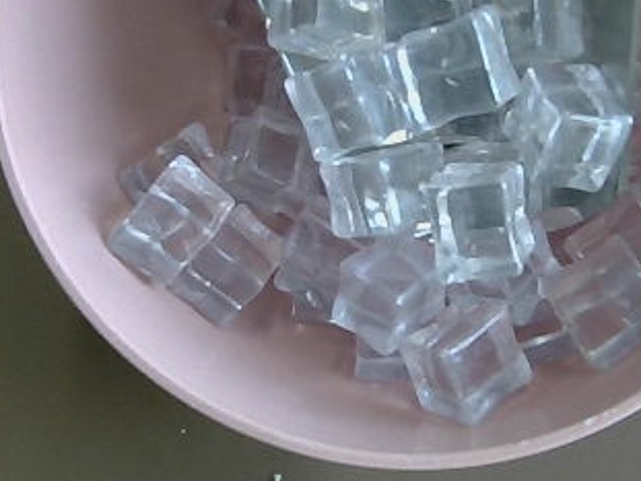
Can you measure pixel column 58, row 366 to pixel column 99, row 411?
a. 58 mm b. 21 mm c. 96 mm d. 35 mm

b

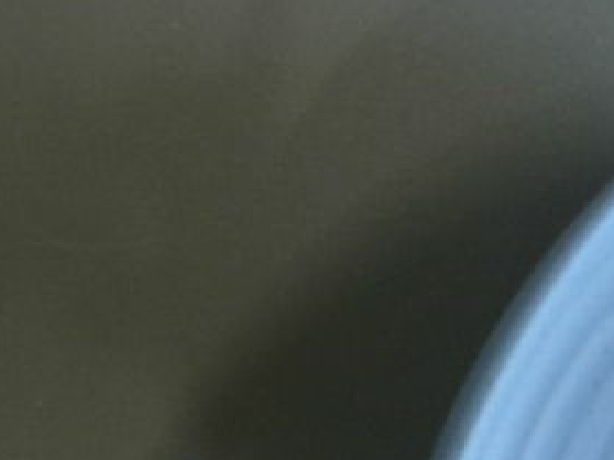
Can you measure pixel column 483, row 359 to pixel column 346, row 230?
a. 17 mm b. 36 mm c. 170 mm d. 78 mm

b

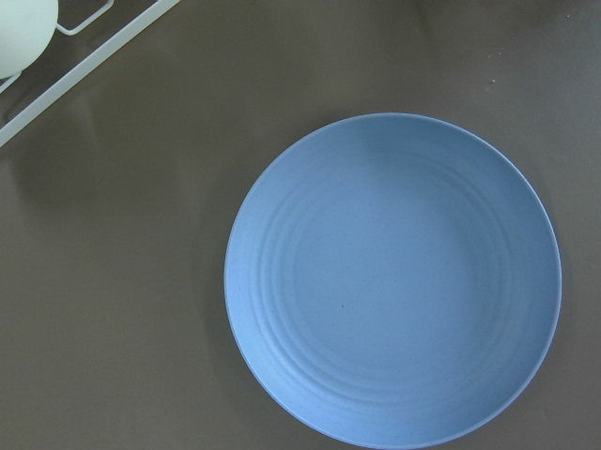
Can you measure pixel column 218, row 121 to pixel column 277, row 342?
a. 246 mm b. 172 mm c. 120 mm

b

